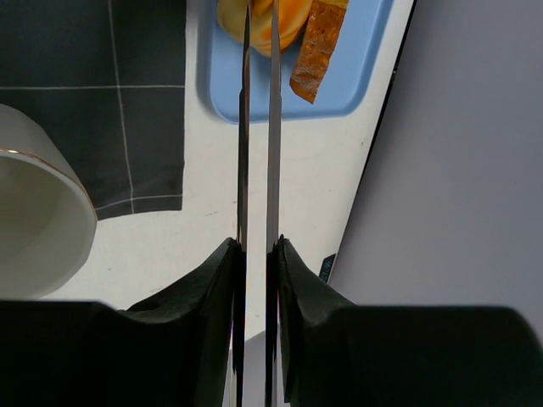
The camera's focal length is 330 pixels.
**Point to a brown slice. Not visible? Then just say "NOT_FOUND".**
(x=318, y=51)

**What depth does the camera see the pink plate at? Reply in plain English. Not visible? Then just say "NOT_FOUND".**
NOT_FOUND

